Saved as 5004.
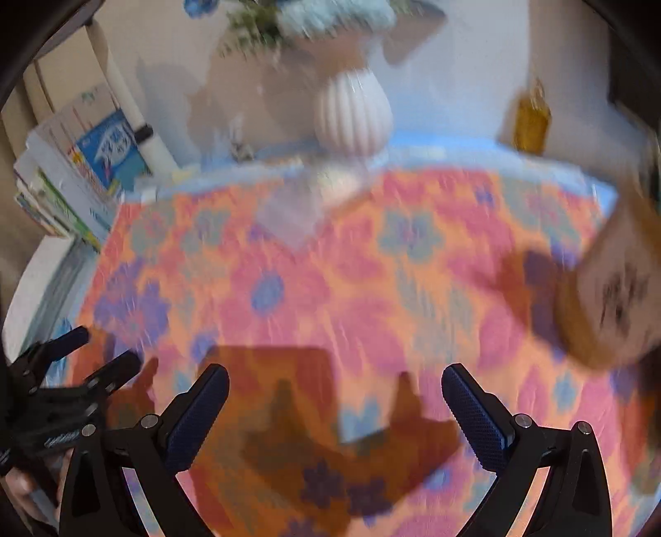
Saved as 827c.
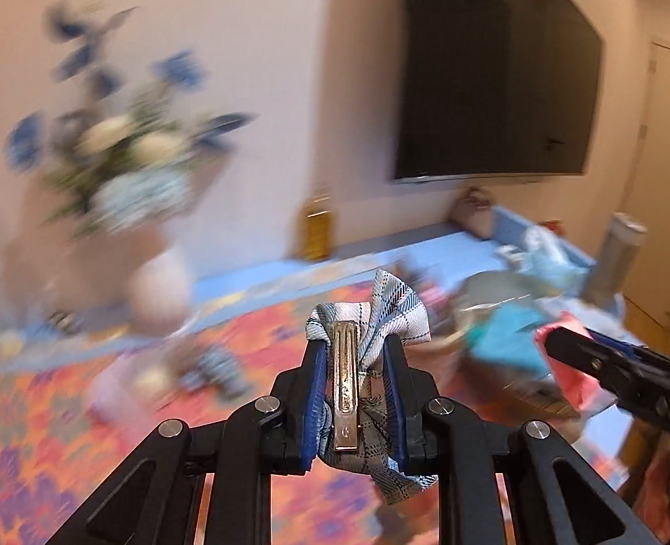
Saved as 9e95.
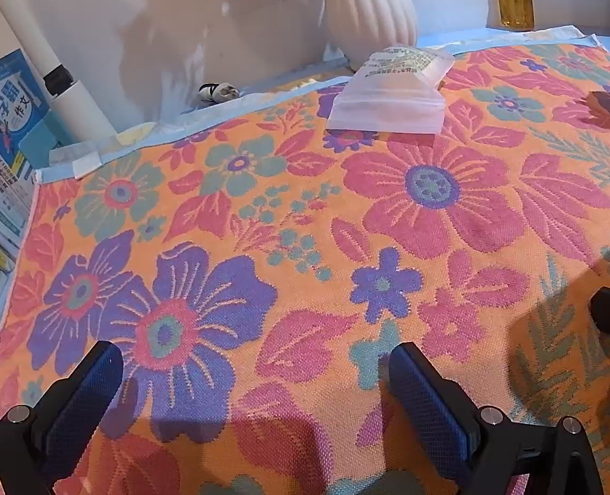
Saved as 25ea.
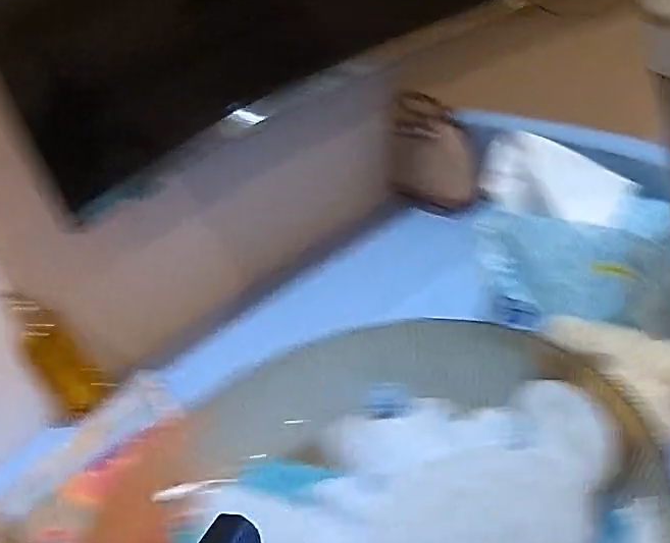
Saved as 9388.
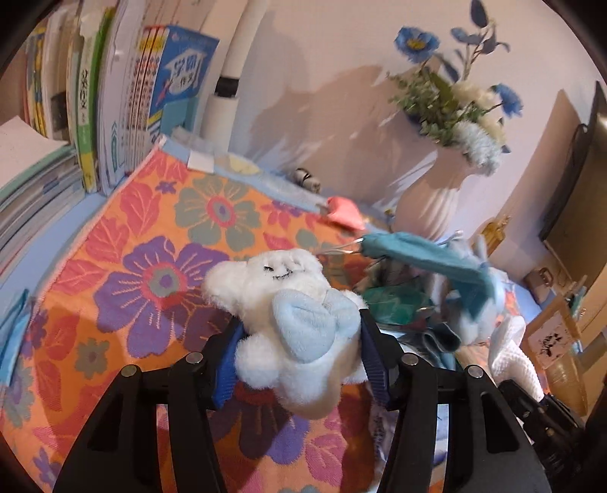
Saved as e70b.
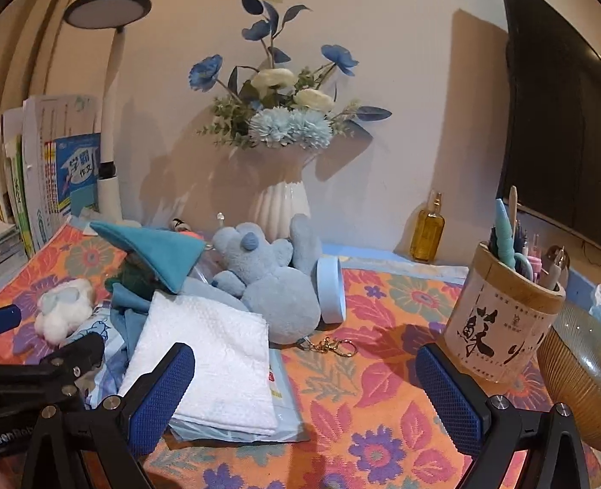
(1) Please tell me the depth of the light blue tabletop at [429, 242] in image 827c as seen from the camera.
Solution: 26 inches
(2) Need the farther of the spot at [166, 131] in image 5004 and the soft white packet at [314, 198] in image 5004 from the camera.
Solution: the spot at [166, 131] in image 5004
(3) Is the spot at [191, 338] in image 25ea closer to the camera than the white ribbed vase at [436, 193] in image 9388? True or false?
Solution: false
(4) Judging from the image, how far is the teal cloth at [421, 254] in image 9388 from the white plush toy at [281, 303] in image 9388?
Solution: 4 inches
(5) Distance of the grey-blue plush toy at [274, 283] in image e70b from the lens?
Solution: 9 inches
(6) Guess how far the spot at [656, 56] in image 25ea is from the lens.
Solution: 9 inches
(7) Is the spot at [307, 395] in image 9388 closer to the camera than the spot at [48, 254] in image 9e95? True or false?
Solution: true
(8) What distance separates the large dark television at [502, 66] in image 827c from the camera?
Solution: 18 inches
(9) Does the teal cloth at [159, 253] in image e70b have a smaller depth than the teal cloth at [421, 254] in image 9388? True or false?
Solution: false
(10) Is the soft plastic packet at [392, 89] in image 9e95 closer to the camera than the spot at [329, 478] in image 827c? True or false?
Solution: true
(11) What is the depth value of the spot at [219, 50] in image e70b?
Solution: 15 inches
